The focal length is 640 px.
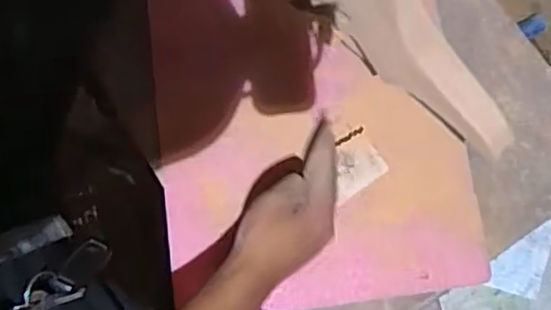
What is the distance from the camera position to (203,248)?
69.1 cm

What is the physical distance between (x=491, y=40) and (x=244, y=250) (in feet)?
1.287

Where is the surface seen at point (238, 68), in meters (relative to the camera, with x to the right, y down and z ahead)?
(-0.040, -0.095, 0.694)

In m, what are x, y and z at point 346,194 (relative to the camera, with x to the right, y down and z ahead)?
(0.075, 0.041, 0.680)

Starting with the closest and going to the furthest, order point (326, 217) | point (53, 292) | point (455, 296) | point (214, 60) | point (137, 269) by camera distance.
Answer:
point (53, 292)
point (326, 217)
point (214, 60)
point (137, 269)
point (455, 296)

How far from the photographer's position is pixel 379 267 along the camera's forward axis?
69.5 cm

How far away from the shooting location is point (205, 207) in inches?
27.88

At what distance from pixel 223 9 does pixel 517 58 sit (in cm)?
34.5

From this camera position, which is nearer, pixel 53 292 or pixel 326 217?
pixel 53 292

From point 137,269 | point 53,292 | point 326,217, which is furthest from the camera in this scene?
point 137,269

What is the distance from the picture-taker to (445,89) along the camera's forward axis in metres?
0.520

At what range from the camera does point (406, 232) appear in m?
0.708

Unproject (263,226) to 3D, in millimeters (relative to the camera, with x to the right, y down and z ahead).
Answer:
(-10, 60, 558)

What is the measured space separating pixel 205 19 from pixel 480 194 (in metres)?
0.362

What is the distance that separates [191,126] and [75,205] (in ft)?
0.473

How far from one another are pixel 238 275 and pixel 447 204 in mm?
284

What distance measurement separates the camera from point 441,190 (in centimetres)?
71.5

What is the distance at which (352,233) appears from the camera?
706mm

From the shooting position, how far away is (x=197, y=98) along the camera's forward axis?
2.294 feet

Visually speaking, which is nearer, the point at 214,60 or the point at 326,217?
the point at 326,217

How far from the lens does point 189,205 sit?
711 mm

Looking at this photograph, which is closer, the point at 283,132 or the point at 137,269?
the point at 283,132

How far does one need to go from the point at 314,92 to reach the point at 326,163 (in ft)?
0.415
